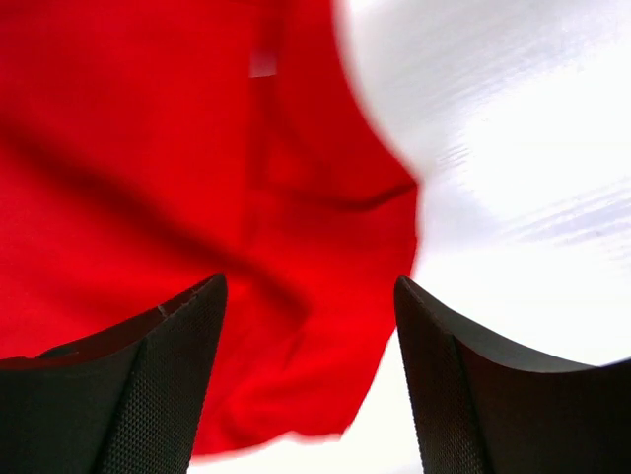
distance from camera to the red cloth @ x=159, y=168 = 17 cm.
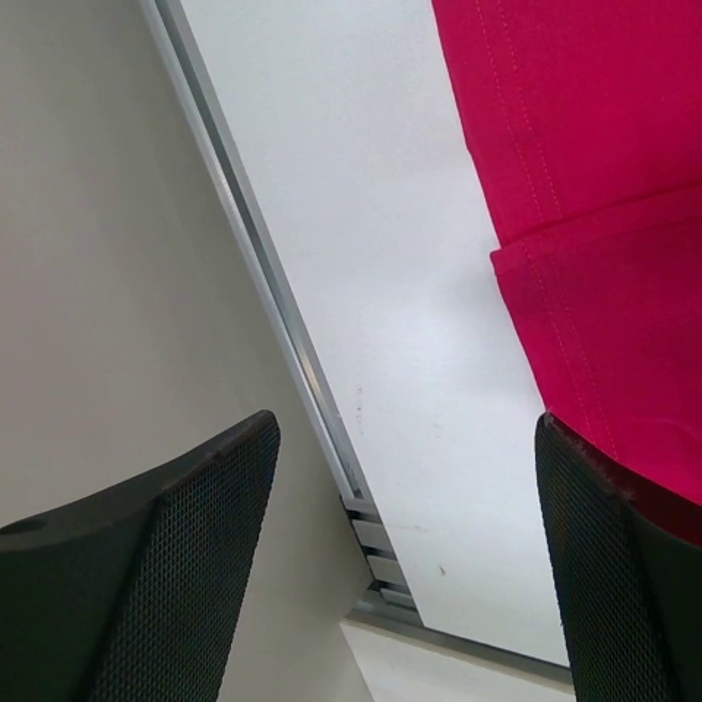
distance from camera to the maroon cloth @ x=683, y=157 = 16 cm.
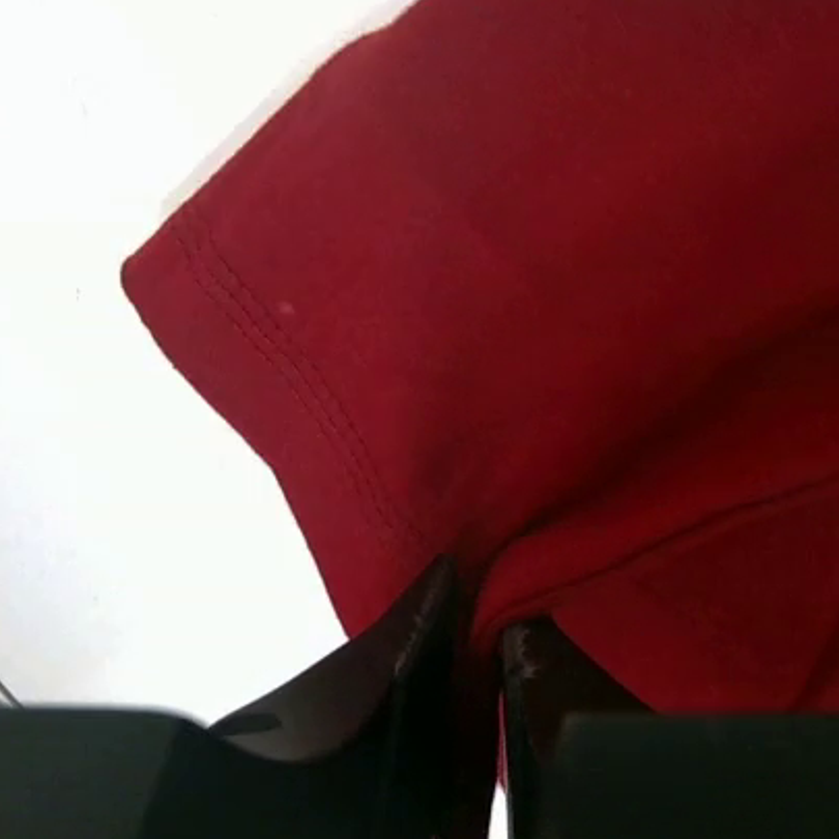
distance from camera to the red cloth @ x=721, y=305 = 14 cm.
